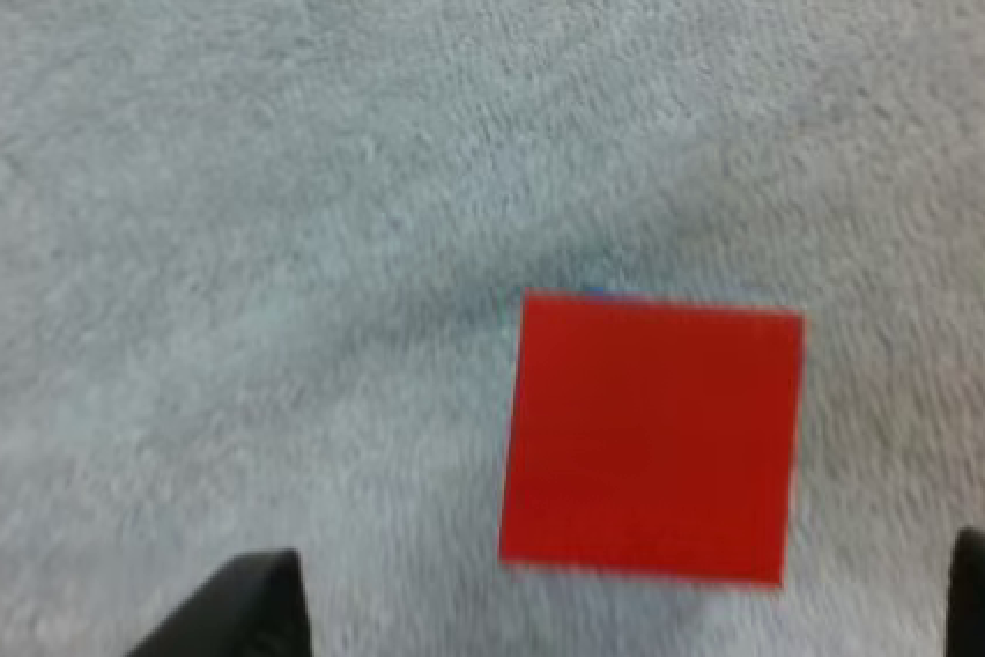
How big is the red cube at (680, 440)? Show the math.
Real span ≈ 4.0 cm
Edges: (512, 425), (793, 450)
Span in pixels = √((793 − 512)² + (450 − 425)²) = 282 px
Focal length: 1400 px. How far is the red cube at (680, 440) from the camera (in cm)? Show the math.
Depth = focal length × real span ÷ span in pixels = 1400 × 4.0 ÷ 282 = 19.9 cm
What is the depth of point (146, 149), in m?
0.293
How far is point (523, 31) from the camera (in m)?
0.285
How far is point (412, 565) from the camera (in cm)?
27.9
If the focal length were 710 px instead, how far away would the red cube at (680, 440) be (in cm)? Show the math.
Depth = focal length × real span ÷ span in pixels = 710 × 4.0 ÷ 282 = 10.1 cm
